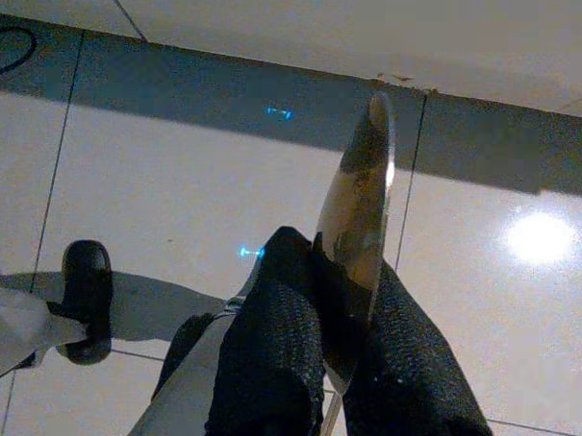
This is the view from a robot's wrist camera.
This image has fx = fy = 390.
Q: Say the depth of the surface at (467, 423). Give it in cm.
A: 5.6 cm
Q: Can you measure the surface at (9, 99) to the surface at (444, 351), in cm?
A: 74.2 cm
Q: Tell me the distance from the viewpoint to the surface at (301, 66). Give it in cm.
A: 55.3 cm
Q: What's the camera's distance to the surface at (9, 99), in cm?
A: 60.1 cm
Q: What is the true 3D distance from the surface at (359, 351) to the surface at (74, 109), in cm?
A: 67.0 cm
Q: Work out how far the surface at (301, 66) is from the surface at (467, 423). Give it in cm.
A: 55.5 cm
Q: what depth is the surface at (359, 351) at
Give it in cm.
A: 6.4 cm
